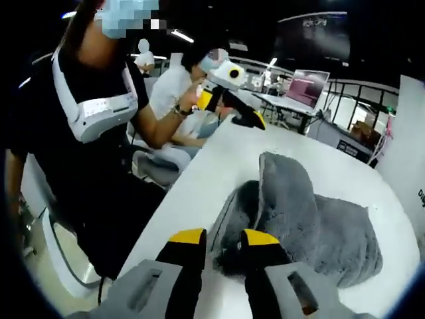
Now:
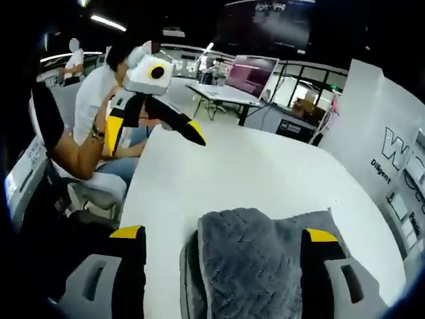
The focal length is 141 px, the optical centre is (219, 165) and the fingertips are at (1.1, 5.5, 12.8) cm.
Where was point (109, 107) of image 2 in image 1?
[200, 87]
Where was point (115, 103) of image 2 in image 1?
[205, 86]
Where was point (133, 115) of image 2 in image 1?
[215, 100]
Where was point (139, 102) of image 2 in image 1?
[219, 92]
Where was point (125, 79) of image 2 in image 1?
[210, 74]
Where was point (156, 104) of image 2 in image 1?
[231, 96]
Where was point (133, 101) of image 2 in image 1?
[215, 90]
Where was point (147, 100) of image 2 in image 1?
[224, 92]
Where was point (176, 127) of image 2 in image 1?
[244, 115]
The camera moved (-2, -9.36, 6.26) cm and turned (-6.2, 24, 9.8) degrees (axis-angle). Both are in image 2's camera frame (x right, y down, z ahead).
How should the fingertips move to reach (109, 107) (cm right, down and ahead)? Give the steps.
Match in image 1: (200, 87)
Lens distortion: significant, but it mostly cancels in the depth
With the camera's turn undone = (200, 87) rotated by (6.2, -24, -9.8) degrees = (108, 59)
Parallax in y = 59 - 107 = -48 px
Pixels from centre = 59 - 165 = -106 px
Depth = (focal length * move down - pixels from centre * move ahead) / parallax = (141 * (-9.36) - (-106) * 6.26) / (-48) = (-1319.76 - (-663.56)) / (-48) = -656.2 / (-48) = 13.7 cm
Right of the camera ~ -15.3 cm
Down from the camera ~ -8.1 cm
From the fingertips = (right, down, depth) - fingertips = (-15.3, -8.1, 13.7) - (1.1, 5.5, 12.8) = (-16.4, -13.6, 0.9) cm
If I closed now, would that point be between the fingertips? no
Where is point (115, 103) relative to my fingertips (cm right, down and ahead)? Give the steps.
Match in image 1: (205, 86)
Lens distortion: significant, but it mostly cancels in the depth
With the camera's turn undone = (205, 86) rotated by (6.2, -24, -9.8) degrees = (115, 58)
Parallax in y = 58 - 103 = -45 px
Pixels from centre = 58 - 165 = -107 px
Depth = (focal length * move down - pixels from centre * move ahead) / parallax = (141 * (-9.36) - (-107) * 6.26) / (-45) = (-1319.76 - (-669.82)) / (-45) = -649.94 / (-45) = 14.4 cm
Right of the camera ~ -14.7 cm
Down from the camera ~ -8.8 cm
From the fingertips = (right, down, depth) - fingertips = (-14.7, -8.8, 14.4) - (1.1, 5.5, 12.8) = (-15.8, -14.3, 1.6) cm
If I closed now, would that point be between the fingertips? no
